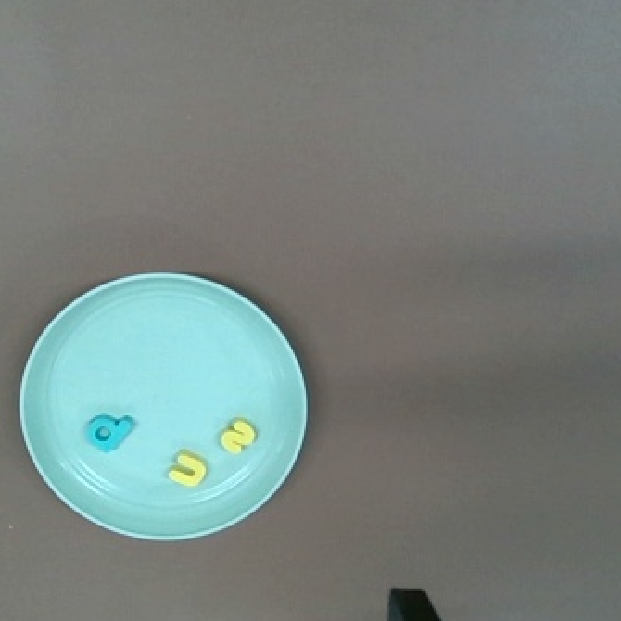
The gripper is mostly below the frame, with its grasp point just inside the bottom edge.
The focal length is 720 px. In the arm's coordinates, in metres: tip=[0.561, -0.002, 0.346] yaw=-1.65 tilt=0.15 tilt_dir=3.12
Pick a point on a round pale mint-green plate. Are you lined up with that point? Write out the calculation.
Round pale mint-green plate: pixel (167, 351)
Where the gripper would land: (207, 303)
Error right in the image ~ -0.029 m
Error up in the image ~ -0.035 m
Image right, in the arm's axes = (cos(yaw), sin(yaw)) = (cos(-1.65), sin(-1.65)) = (-0.079, -0.997)
Image up, in the arm's axes = (-sin(yaw), cos(yaw)) = (0.997, -0.079)
Move = error right * image right + error up * image up = -0.029 * (-0.079, -0.997) + (-0.035) * (0.997, -0.079) = (-0.033, 0.032) m
Goal = tip + move = (0.561, -0.002) + (-0.033, 0.032) = (0.528, 0.030) m
Distance to move = sqrt((-0.033)**2 + 0.032**2) = 0.046 m
Lined up (within 0.02 m)? 0.046 >= 0.02, so no
